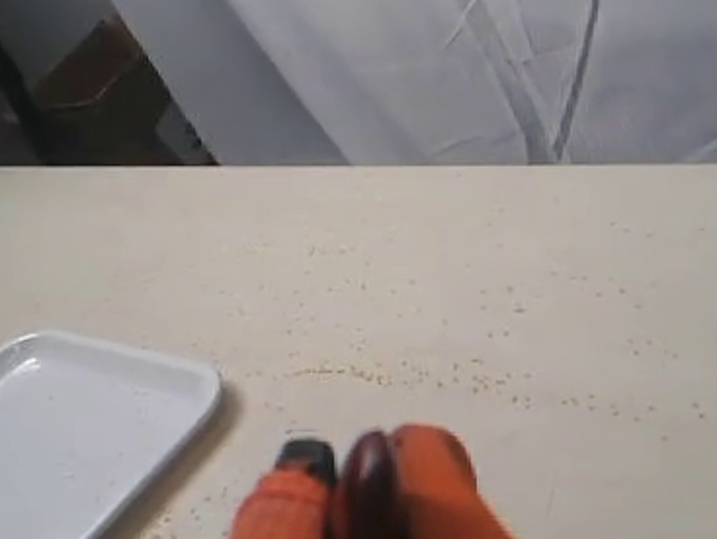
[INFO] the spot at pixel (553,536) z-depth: 321 millimetres
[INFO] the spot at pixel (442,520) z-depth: 94 millimetres
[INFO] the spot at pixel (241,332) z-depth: 499 millimetres
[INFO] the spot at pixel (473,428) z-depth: 376 millimetres
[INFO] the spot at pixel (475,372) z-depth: 402 millimetres
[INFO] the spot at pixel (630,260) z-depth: 425 millimetres
